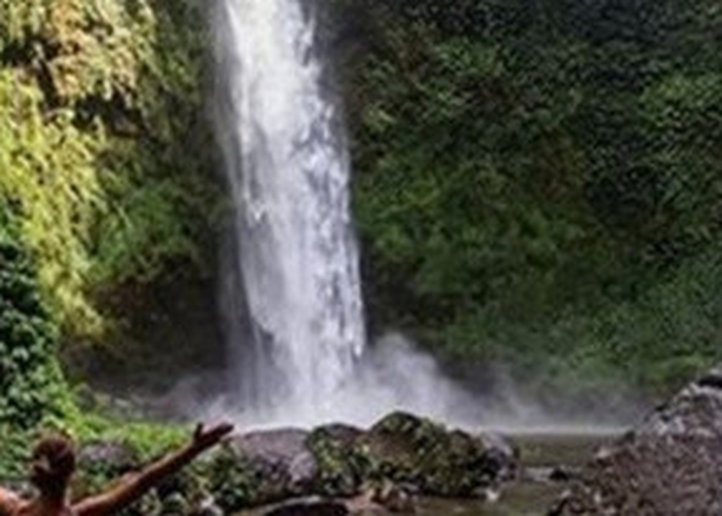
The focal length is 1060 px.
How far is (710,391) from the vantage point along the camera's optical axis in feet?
15.0

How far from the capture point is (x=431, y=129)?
81.7 feet

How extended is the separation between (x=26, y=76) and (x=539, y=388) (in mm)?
12756

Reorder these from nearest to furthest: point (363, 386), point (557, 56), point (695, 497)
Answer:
point (695, 497) < point (363, 386) < point (557, 56)

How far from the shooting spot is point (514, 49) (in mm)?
26426

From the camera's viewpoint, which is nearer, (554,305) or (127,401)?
(127,401)

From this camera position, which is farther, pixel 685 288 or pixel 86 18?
pixel 685 288

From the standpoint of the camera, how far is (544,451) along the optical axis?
16549mm

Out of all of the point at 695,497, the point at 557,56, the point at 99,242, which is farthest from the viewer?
the point at 557,56

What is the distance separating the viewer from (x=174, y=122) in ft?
65.0

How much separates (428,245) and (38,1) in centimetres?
1032

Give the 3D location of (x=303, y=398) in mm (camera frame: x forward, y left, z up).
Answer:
(20682, 1140, -2762)

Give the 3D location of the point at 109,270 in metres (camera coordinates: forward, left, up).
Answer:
(17.70, 4.22, -0.22)

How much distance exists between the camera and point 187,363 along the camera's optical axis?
65.3ft

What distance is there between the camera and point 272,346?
68.5 feet

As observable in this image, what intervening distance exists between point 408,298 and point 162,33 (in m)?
7.74

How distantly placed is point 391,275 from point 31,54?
9737mm

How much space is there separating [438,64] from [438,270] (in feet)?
17.9

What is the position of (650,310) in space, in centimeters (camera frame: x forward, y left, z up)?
(2376, -640, -118)

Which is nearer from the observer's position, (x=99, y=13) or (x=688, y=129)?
(x=99, y=13)

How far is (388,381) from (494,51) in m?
8.82

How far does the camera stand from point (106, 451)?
10.5 metres

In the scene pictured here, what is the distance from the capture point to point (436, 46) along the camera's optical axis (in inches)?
1019
